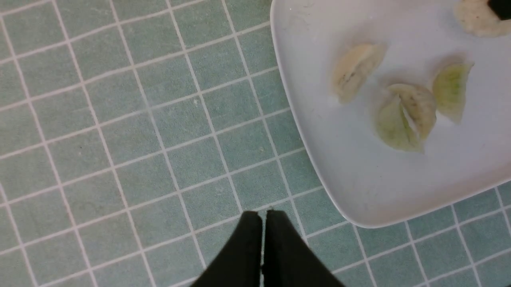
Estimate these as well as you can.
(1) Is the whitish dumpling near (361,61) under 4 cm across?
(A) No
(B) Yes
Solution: (B)
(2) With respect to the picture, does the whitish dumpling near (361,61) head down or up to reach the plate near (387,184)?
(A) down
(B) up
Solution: (A)
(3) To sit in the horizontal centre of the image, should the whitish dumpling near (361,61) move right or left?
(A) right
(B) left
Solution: (B)
